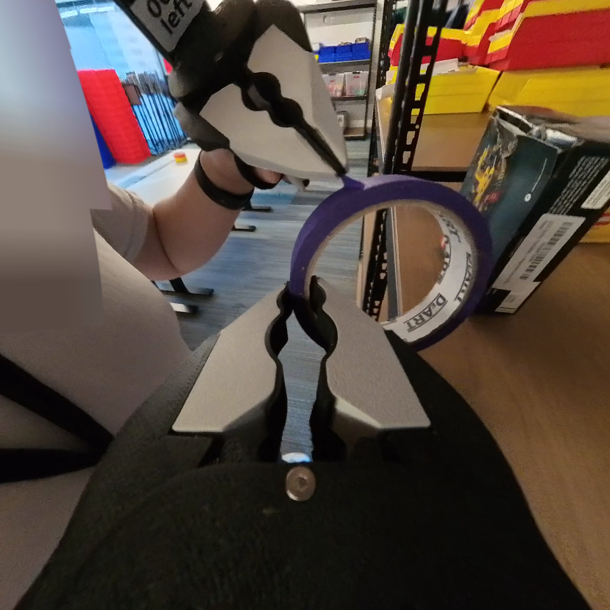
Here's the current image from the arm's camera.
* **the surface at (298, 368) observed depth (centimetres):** 155.4
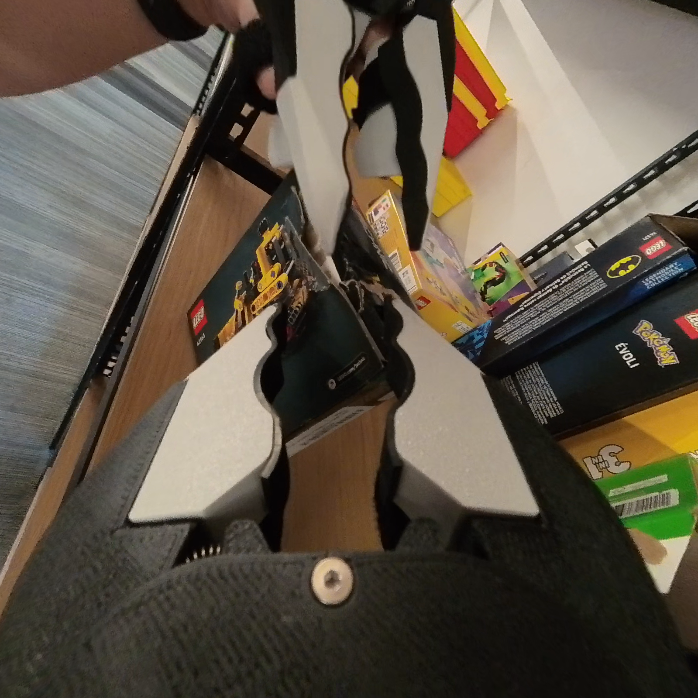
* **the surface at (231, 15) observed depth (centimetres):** 16.5
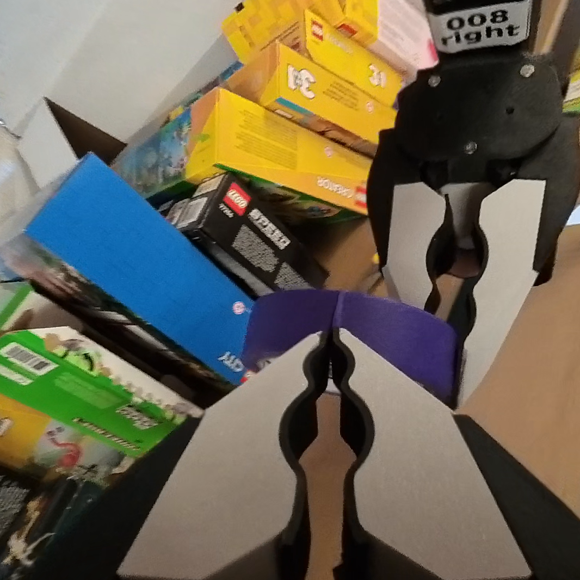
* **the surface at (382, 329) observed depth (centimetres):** 15.1
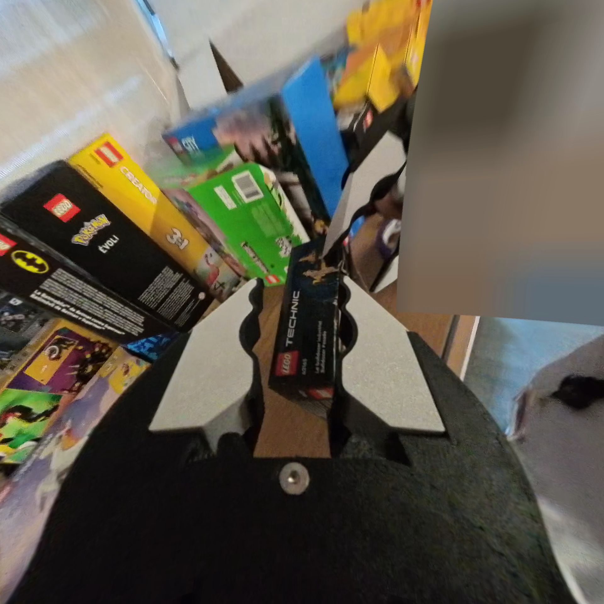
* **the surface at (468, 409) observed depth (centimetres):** 6.7
